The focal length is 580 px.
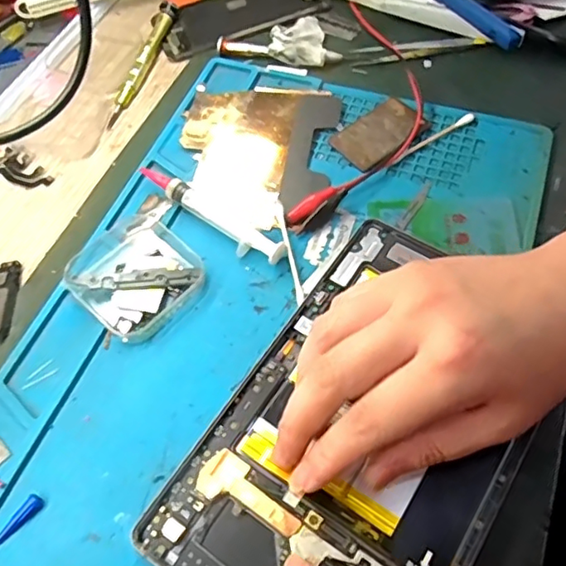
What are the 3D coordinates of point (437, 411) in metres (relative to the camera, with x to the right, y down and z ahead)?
(0.059, 0.048, 0.220)

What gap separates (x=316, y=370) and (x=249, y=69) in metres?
0.266

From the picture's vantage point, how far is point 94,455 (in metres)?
0.291

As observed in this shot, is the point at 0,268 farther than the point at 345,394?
Yes

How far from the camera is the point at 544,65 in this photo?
1.317 feet

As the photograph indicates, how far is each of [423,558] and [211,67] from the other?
13.60 inches

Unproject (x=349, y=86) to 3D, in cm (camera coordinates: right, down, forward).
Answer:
(4.8, -14.1, 40.8)

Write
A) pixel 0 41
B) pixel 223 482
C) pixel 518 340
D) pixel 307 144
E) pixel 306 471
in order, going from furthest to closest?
pixel 0 41
pixel 307 144
pixel 223 482
pixel 306 471
pixel 518 340

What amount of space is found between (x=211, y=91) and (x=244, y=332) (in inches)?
7.61

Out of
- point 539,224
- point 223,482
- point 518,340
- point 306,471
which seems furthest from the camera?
point 539,224

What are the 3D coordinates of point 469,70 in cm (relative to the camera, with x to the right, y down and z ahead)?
(13.7, -15.6, 41.3)

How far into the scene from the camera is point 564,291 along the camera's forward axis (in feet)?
0.776

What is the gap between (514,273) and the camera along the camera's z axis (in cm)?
24.9

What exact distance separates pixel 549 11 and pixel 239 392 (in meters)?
0.369

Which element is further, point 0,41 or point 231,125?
point 0,41

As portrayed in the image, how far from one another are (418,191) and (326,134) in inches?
2.97

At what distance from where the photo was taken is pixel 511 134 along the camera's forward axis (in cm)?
37.1

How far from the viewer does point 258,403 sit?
0.291 m

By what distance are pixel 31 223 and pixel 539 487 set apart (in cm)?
32.5

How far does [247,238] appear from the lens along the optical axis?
33.6 cm

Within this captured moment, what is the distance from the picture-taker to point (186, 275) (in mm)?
329

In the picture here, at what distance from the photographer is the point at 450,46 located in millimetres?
415

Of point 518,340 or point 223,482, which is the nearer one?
point 518,340
